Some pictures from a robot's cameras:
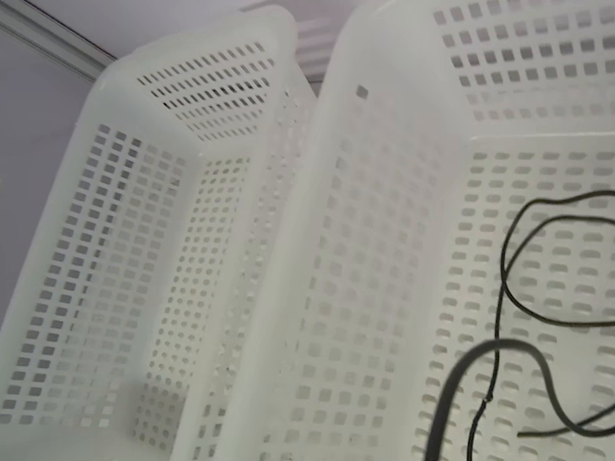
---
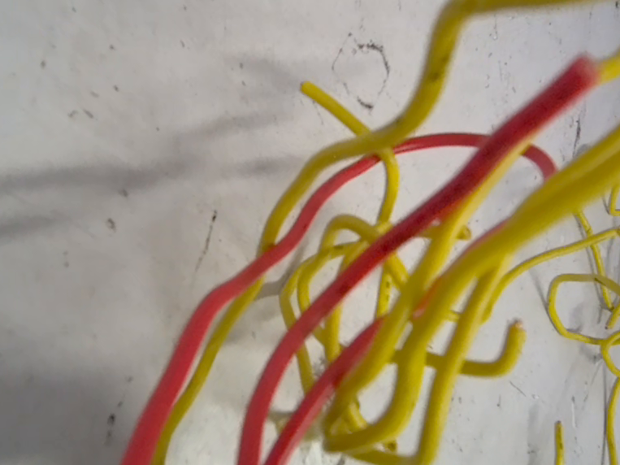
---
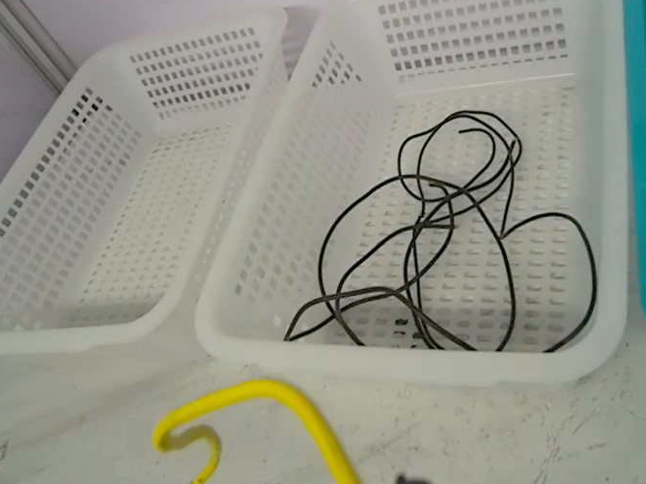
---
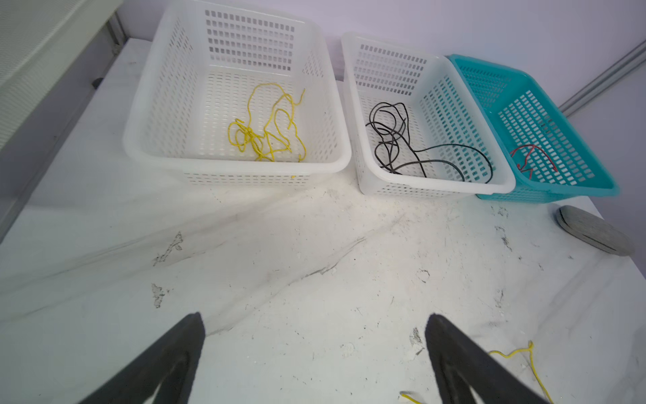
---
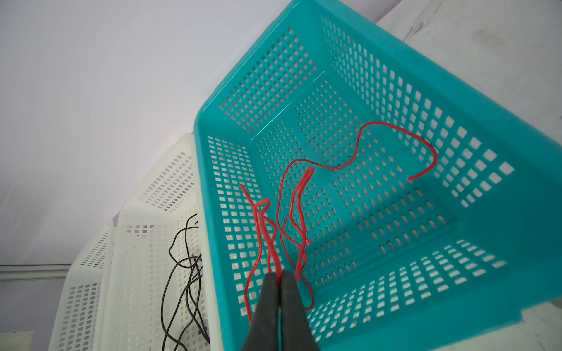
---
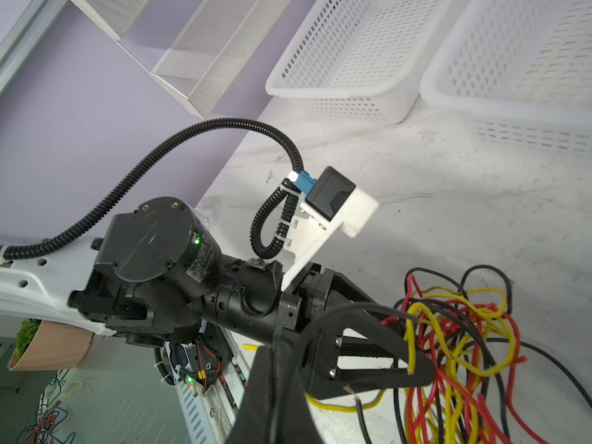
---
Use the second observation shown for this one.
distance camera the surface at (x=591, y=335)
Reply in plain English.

The surface at (x=591, y=335) sits about 26.0 cm away.

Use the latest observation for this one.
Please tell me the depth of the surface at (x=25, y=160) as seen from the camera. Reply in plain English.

Somewhere near 40.6 cm.

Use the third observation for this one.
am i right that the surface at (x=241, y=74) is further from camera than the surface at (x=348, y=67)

Yes.

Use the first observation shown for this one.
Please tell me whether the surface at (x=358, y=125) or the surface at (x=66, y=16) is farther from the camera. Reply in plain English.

My answer is the surface at (x=66, y=16).

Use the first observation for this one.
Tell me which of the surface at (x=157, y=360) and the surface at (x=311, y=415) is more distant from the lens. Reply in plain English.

I'd go with the surface at (x=157, y=360).

